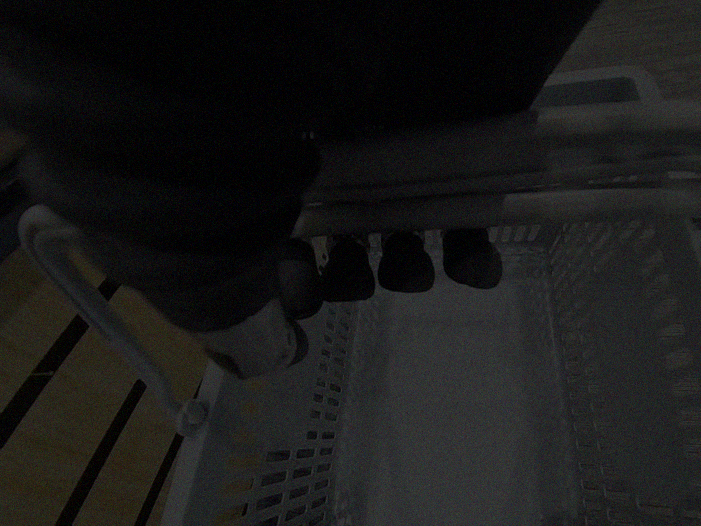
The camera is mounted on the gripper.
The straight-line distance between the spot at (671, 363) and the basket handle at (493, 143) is 6.9 inches.
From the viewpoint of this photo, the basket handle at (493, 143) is 2.6 inches away.
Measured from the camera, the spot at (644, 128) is 2.4 inches away.
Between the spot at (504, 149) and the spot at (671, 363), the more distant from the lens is the spot at (671, 363).
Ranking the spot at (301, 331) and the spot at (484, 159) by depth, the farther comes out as the spot at (301, 331).
